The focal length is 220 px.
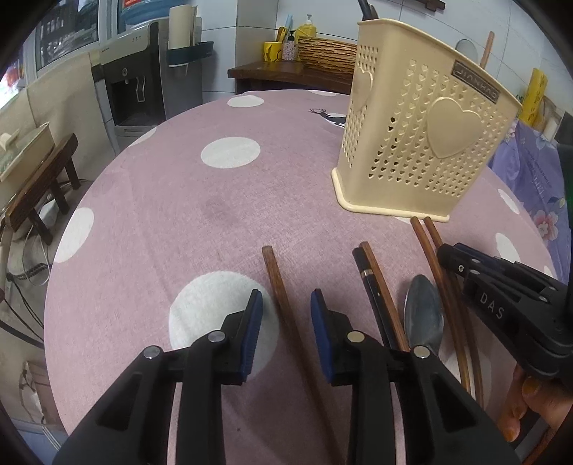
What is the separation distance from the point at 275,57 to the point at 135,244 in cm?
103.9

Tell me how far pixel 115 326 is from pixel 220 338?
97 mm

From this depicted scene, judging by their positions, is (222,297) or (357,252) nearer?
(222,297)

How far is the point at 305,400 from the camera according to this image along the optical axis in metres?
0.096

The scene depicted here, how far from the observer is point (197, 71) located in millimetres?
648

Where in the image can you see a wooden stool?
(39, 186)

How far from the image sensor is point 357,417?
4.1 cm

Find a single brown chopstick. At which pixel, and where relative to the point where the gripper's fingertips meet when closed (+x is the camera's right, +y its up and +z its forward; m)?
[276,279], offset (-0.007, 0.009, 0.008)

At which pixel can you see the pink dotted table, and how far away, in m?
(179, 215), 0.166 m

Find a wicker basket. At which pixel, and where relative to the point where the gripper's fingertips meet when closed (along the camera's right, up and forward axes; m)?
[322, 54], offset (0.120, 0.654, 0.398)

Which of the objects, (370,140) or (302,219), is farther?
(302,219)

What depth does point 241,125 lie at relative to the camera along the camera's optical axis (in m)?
0.274

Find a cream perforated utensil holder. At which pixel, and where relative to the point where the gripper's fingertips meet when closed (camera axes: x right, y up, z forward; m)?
[423, 150], offset (0.101, 0.101, 0.000)

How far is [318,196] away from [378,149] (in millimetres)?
72

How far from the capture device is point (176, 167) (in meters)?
0.206

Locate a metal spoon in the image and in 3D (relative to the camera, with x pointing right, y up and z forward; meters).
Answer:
(423, 315), at (0.086, -0.048, 0.113)

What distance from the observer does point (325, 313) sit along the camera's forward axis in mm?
94

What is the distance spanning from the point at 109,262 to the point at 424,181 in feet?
0.876

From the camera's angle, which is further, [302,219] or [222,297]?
[302,219]

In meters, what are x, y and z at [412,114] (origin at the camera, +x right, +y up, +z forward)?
(0.081, 0.081, 0.108)

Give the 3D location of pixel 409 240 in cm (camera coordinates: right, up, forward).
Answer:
(10.6, -0.1, 17.0)

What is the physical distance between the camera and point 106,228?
15.1 centimetres

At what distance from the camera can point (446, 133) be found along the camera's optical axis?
11.3cm
